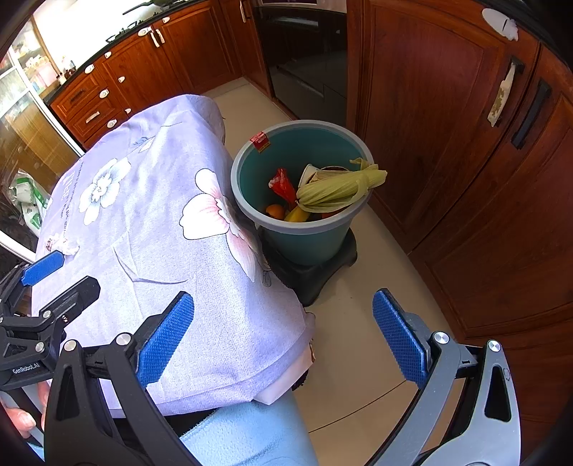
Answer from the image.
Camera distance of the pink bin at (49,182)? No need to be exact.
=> Not in the image.
depth from camera for the teal bin at (304,233)
No need to be exact.
=> 297 mm.
The spot at pixel (361,212) closer than 300 mm to the lens? Yes or no?
=> No.
